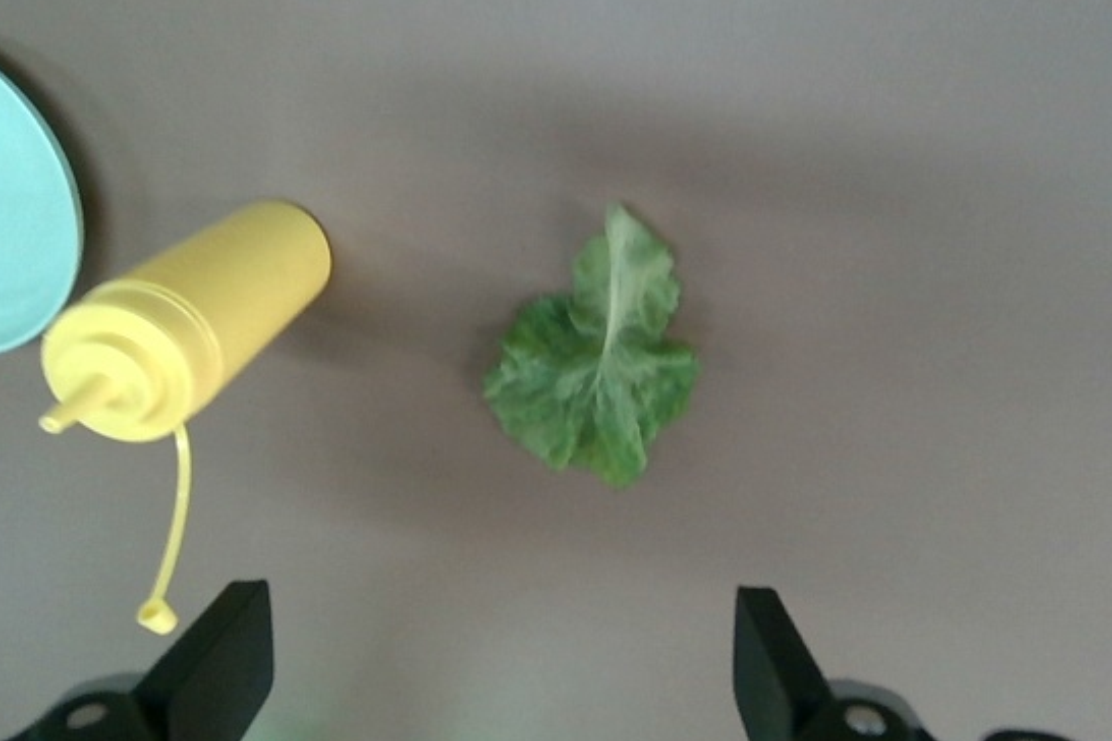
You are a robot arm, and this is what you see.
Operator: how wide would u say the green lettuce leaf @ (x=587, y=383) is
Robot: 10.8 centimeters
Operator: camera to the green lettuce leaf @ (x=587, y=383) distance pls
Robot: 45.3 centimeters
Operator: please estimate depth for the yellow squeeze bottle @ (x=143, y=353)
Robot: 30.7 centimeters
